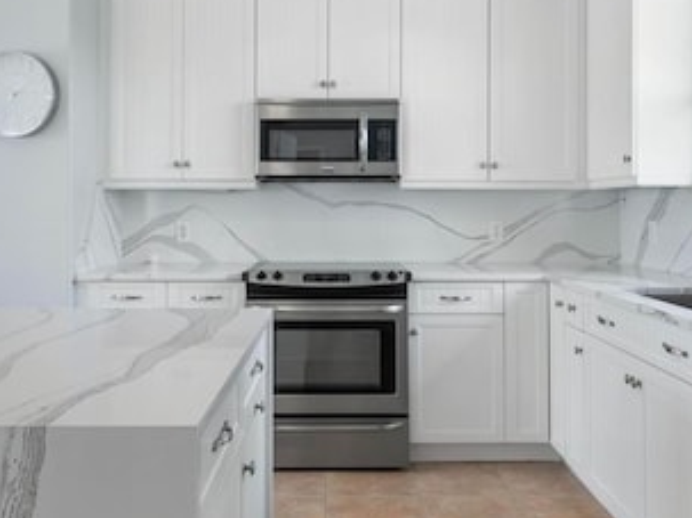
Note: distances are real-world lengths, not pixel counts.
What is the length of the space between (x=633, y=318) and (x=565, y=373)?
81 cm

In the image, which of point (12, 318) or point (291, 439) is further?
point (291, 439)

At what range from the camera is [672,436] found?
7.73 feet

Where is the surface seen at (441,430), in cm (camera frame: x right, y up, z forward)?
(44, -79, 362)

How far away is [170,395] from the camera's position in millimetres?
1256

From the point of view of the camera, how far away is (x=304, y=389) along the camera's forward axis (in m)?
3.52

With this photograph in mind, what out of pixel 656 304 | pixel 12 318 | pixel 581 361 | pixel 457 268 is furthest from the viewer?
pixel 457 268

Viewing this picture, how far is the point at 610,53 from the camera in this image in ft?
11.1

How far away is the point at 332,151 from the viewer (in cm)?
371

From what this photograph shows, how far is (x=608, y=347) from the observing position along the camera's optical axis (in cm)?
288

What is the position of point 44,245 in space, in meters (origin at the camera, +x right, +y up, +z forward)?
(-1.35, 0.06, 3.35)

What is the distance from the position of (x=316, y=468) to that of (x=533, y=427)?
1022 millimetres

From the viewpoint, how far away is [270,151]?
3692 mm

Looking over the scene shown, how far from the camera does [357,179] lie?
12.3ft

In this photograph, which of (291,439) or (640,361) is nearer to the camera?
(640,361)

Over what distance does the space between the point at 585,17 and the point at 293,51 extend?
146cm

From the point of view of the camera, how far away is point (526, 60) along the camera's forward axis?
12.3 ft

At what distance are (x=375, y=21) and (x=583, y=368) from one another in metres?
1.89

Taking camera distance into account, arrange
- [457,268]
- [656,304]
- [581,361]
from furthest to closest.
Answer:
[457,268]
[581,361]
[656,304]

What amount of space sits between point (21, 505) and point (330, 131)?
2.82 meters

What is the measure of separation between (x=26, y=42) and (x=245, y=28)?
1033mm

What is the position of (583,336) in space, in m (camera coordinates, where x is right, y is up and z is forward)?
(0.96, -0.31, 3.16)
